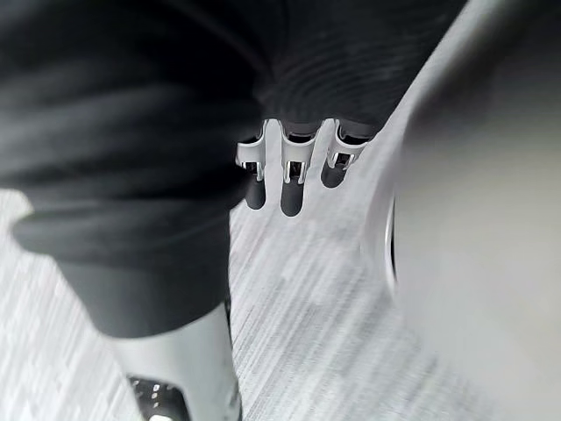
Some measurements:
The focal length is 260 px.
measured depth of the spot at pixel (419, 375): 0.494 m.
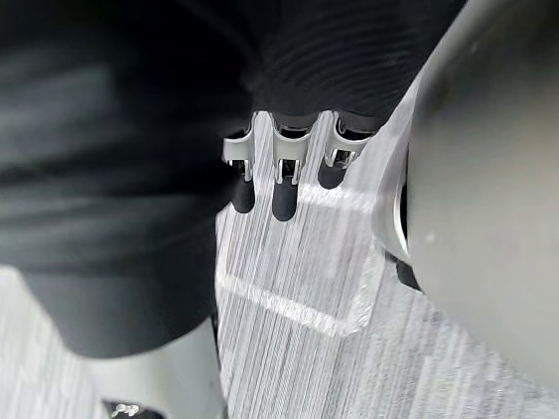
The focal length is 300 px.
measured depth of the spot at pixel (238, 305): 0.681 m.
